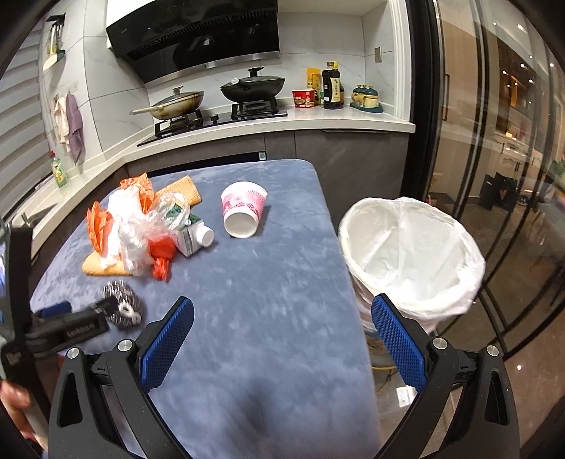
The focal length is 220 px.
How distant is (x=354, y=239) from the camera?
1.260ft

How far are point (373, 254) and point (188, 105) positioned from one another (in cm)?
105.4

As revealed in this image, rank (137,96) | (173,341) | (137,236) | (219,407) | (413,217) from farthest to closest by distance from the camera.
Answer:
1. (137,96)
2. (413,217)
3. (137,236)
4. (219,407)
5. (173,341)

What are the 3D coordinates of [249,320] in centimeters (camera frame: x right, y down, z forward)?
(-3.8, 9.2, 23.1)

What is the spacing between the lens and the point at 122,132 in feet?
2.84

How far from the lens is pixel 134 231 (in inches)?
9.36

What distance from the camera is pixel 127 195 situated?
0.31 m

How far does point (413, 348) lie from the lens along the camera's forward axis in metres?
0.06

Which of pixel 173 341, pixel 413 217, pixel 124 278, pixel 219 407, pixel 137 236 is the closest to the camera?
pixel 173 341

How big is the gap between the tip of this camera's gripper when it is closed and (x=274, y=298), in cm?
12.8

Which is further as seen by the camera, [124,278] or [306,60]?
[306,60]

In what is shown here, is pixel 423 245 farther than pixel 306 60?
No

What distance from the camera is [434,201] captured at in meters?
0.77

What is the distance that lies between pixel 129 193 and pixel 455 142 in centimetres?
96.7

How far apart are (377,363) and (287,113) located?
938mm

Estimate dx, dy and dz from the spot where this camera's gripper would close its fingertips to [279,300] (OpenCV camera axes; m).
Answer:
(-0.005, 0.037, 0.120)

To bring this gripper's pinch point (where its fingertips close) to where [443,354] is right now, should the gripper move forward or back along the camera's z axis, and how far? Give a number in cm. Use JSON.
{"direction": "back", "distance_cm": 7.3}

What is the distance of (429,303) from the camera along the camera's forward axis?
22.6 cm

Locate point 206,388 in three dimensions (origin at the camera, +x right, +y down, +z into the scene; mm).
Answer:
(-75, 148, 168)

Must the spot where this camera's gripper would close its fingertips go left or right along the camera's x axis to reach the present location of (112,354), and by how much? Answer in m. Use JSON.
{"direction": "left", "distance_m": 0.066}

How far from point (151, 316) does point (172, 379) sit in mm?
93

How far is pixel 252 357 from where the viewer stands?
0.20 m

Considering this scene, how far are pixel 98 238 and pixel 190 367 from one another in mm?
256

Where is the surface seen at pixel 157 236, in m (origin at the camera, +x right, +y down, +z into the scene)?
(-0.173, -0.002, 0.266)

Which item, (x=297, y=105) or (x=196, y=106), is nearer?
(x=196, y=106)

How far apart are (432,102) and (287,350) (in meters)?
0.96

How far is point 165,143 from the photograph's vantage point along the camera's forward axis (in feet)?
2.52
